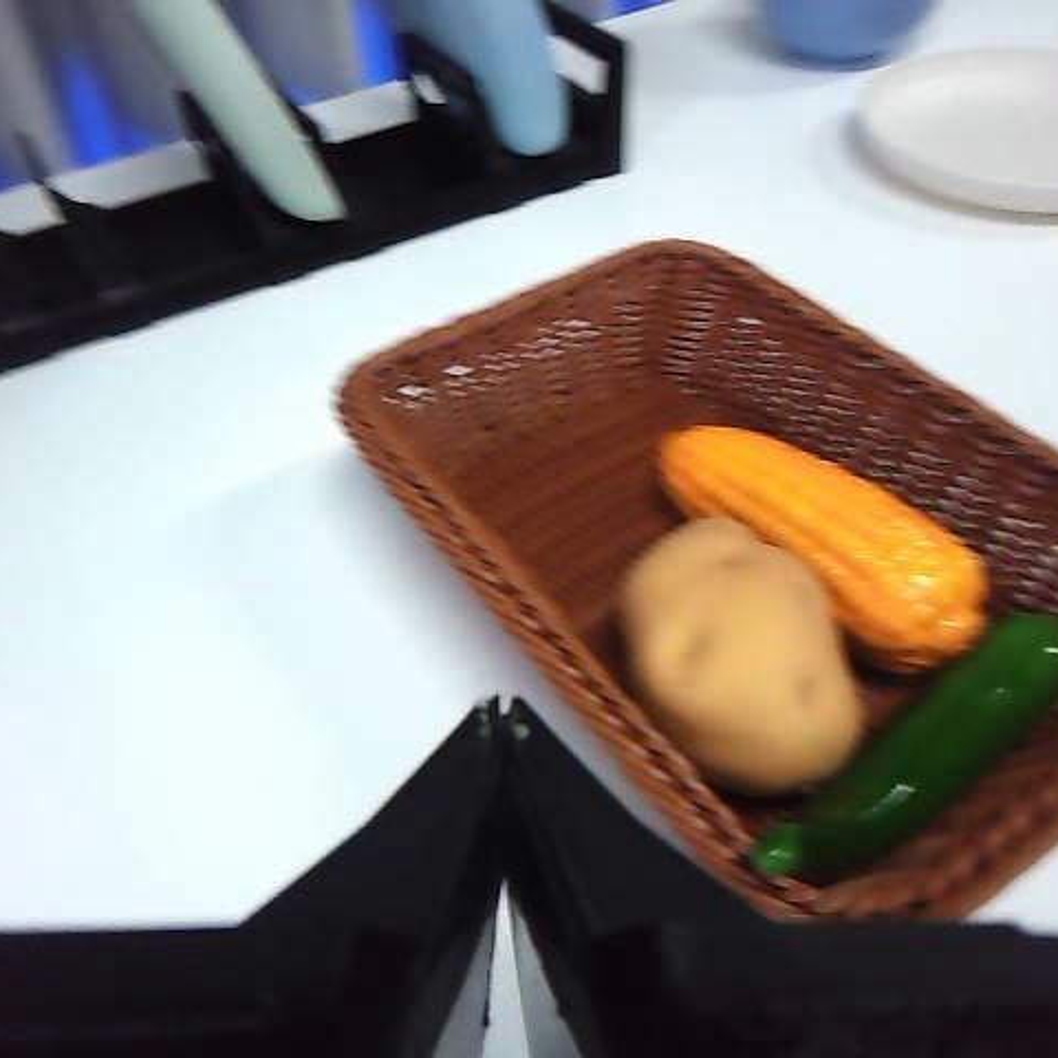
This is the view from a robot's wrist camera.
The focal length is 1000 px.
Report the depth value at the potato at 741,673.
285 mm
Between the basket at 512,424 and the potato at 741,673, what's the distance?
200 mm
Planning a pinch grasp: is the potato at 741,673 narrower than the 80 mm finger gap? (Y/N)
Y
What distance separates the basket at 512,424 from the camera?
452 mm
